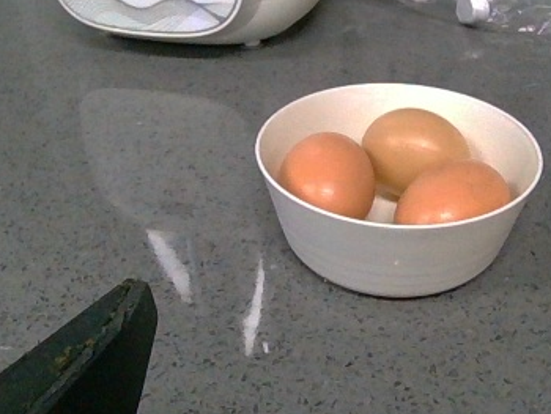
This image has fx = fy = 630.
The range from the camera to the spot at pixel [244, 218] is 29.9 cm.
The picture puts the spot at pixel [548, 347] at a depth of 22.4 cm.
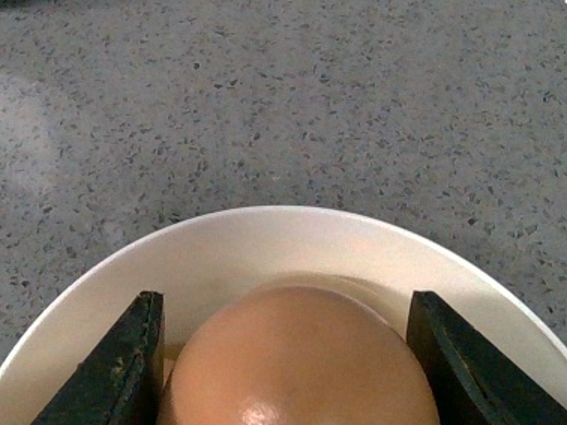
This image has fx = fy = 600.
The range from the camera to the spot at pixel [186, 158] is 20.7 cm.
The picture puts the spot at pixel [269, 96] at a depth of 22.6 cm.
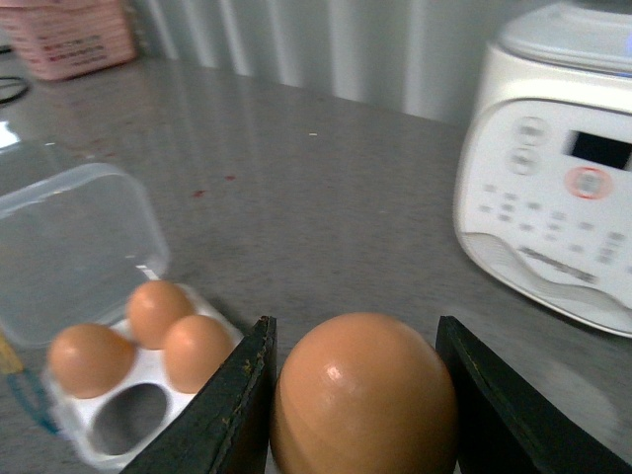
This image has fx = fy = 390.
The range from the camera to the spot at pixel [155, 116] is 71.8 cm.
The picture puts the spot at pixel [442, 424] at a depth of 7.5 cm.
